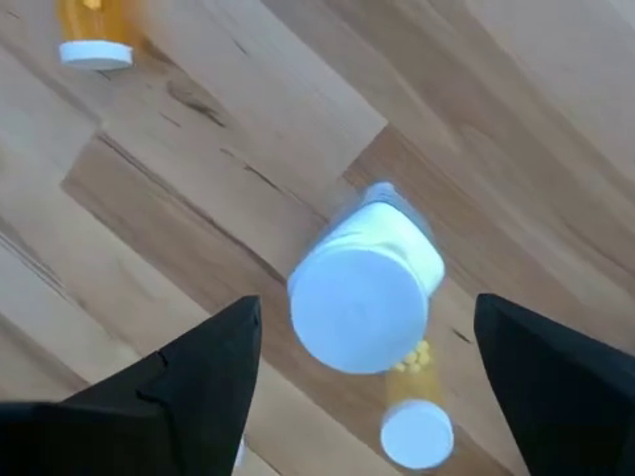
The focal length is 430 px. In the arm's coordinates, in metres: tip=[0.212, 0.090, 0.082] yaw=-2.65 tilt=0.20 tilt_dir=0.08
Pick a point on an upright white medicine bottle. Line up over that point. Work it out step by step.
Upright white medicine bottle: pixel (364, 298)
Going straight down, the gripper lands at: (376, 304)
Error right in the picture ≈ -0.004 m
Error up in the picture ≈ 0.002 m
Picture right, in the arm's axes = (cos(yaw), sin(yaw)) = (cos(-2.65), sin(-2.65)) = (-0.882, -0.472)
Picture up, in the arm's axes = (-sin(yaw), cos(yaw)) = (0.472, -0.882)
Move = error right × picture right + error up × picture up = -0.004 × (-0.882, -0.472) + 0.002 × (0.472, -0.882) = (0.004, 0.000) m
New position = tip + move = (0.212, 0.090) + (0.004, 0.000) = (0.216, 0.090) m
Distance to move = √(0.004² + 0.000²) = 0.004 m
Lined up before the move (within 0.02 m)? 0.004 < 0.02, so yes
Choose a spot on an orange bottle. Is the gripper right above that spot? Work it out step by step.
Orange bottle: pixel (412, 410)
Going straight down, the gripper lands at: (376, 304)
Error right in the picture ≈ 0.012 m
Error up in the picture ≈ -0.056 m
Picture right, in the arm's axes = (cos(yaw), sin(yaw)) = (cos(-2.65), sin(-2.65)) = (-0.882, -0.472)
Picture up, in the arm's axes = (-sin(yaw), cos(yaw)) = (0.472, -0.882)
Move = error right × picture right + error up × picture up = 0.012 × (-0.882, -0.472) + (-0.056) × (0.472, -0.882) = (-0.037, 0.044) m
New position = tip + move = (0.212, 0.090) + (-0.037, 0.044) = (0.175, 0.134) m
Distance to move = √((-0.037)² + 0.044²) = 0.057 m
Lined up (within 0.02 m)? 0.057 ≥ 0.02, so no
